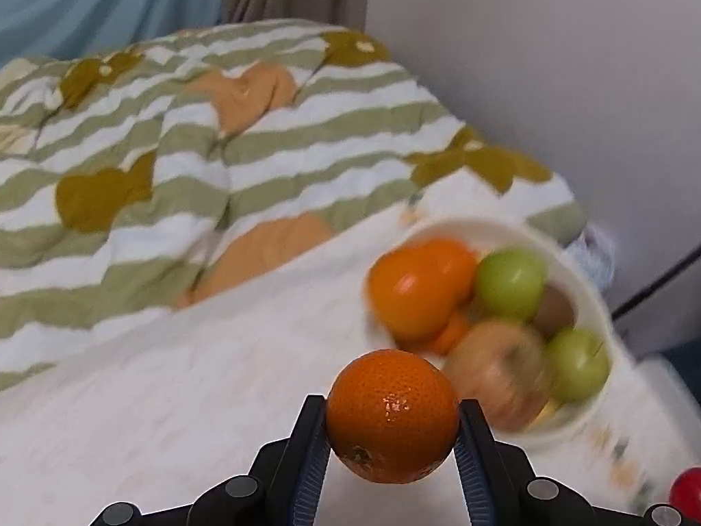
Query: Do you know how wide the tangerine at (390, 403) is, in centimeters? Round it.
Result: It measures about 3 cm.
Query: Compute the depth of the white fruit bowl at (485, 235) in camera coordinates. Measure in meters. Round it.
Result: 0.36 m from the camera.
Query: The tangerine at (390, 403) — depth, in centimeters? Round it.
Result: I'd say 10 cm.
